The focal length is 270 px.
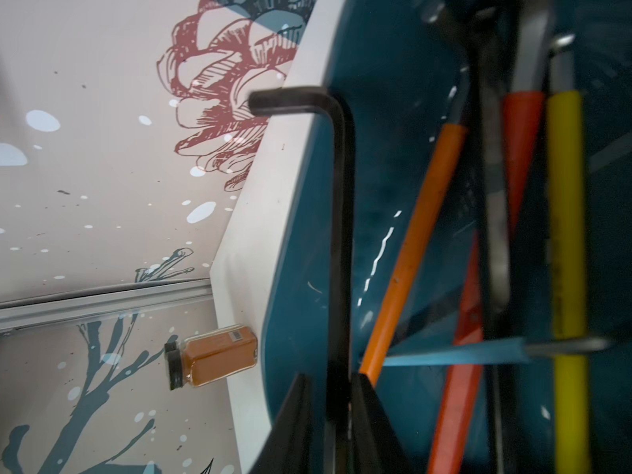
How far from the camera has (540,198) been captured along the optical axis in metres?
0.095

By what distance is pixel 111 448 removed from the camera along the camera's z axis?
18.57 inches

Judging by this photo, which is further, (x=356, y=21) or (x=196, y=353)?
(x=196, y=353)

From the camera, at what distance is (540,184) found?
0.095m

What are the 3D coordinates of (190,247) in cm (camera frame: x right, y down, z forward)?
(-23.4, 1.7, 50.8)

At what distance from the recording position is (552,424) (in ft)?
0.312

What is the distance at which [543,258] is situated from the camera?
3.79 inches

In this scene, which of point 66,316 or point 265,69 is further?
point 66,316

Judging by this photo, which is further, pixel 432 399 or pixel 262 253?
pixel 262 253

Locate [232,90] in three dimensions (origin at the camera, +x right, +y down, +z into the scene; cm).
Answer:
(-8.8, -14.5, 28.4)

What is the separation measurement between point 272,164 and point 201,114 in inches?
3.60

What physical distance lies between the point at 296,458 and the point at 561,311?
95mm

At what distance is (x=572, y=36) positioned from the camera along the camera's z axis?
0.274ft

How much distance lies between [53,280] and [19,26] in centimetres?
40.4

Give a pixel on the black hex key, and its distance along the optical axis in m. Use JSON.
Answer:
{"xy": [340, 246], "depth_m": 0.092}

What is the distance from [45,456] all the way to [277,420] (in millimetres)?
617

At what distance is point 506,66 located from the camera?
91mm

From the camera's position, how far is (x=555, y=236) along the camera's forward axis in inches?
3.46
